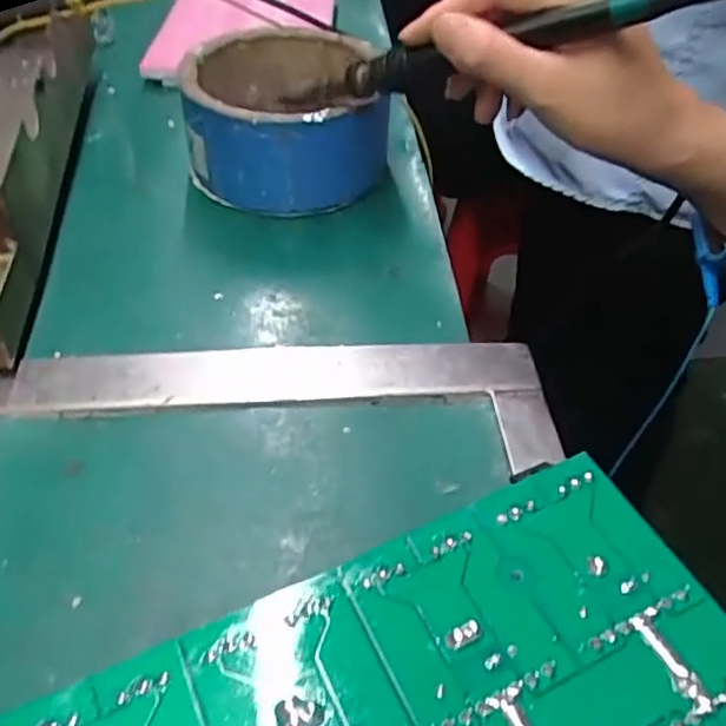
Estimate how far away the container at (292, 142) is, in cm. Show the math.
Edge pixels: (182, 111), (389, 111)
Real span ≈ 12.5 cm
Span in pixels = 389 - 182 = 207 px
Focal length ≈ 700 px
Distance from the camera = focal length × real span / span in pixels = 700 × 12.5 / 207 = 42.3 cm
